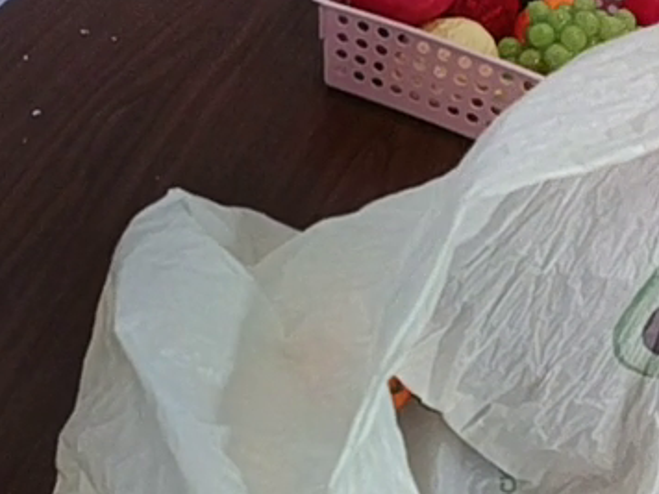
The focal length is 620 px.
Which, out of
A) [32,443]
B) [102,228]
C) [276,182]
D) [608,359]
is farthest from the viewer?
[276,182]

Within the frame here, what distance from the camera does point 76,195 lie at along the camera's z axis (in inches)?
16.01

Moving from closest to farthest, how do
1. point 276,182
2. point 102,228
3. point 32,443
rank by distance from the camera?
point 32,443
point 102,228
point 276,182

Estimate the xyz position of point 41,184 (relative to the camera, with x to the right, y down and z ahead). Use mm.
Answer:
(-203, -49, 411)

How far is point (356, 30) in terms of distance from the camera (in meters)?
0.421

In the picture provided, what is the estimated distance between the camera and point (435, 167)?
43.8cm

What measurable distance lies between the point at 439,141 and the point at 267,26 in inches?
7.58

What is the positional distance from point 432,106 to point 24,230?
298 millimetres

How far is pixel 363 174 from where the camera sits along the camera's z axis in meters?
0.429

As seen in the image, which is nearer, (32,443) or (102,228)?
(32,443)

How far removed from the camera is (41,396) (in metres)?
0.319

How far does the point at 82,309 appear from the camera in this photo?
354 mm

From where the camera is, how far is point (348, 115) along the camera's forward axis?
0.464 m

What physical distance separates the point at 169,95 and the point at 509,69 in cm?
25.4

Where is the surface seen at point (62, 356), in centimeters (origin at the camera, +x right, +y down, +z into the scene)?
(-15.6, 6.1, 33.5)

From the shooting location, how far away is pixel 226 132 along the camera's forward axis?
0.446 m

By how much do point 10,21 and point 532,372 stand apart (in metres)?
0.565

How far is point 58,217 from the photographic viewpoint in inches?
15.52

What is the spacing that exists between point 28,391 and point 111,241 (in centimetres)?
11.1

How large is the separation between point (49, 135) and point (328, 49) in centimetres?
22.0

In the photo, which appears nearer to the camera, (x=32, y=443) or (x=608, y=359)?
(x=608, y=359)

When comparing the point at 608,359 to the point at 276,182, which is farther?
the point at 276,182

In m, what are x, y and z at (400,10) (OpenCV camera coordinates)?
(0.050, -0.163, 0.408)
